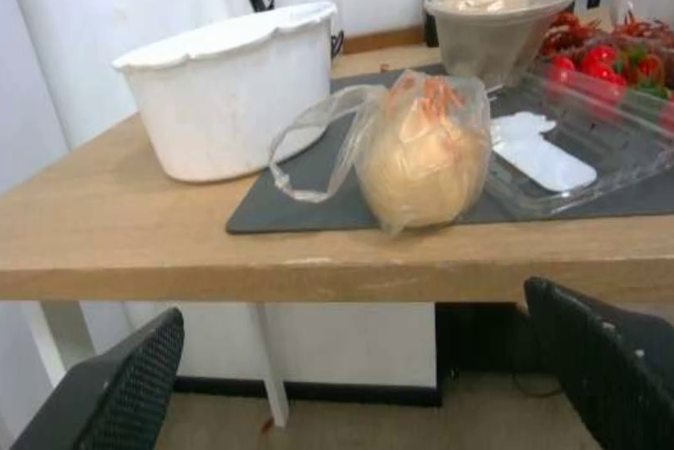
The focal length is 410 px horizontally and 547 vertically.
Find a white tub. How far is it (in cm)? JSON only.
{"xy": [216, 89], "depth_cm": 34.7}
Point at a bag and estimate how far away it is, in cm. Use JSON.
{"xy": [417, 144], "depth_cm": 24.0}
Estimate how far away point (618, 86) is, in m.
0.33
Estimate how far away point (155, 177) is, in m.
0.45
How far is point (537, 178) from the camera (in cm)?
27.7
